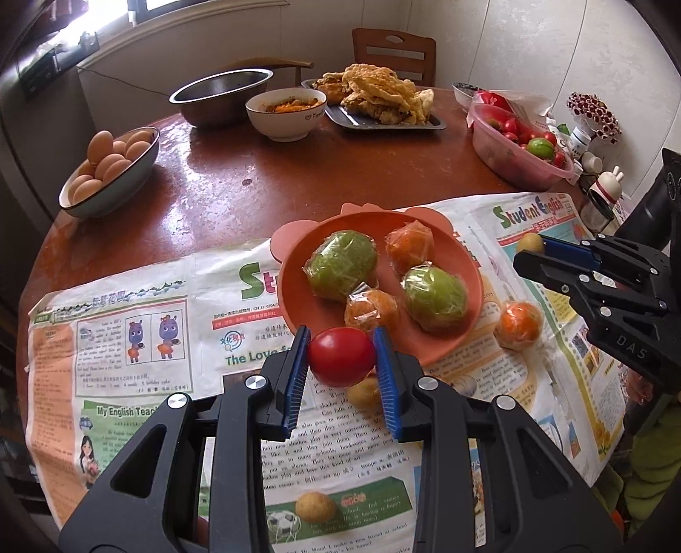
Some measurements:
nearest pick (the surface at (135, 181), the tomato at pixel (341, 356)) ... tomato at pixel (341, 356)
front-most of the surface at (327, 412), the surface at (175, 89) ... surface at (327, 412)
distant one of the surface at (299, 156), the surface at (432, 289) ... surface at (299, 156)
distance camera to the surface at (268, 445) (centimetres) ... 13.9
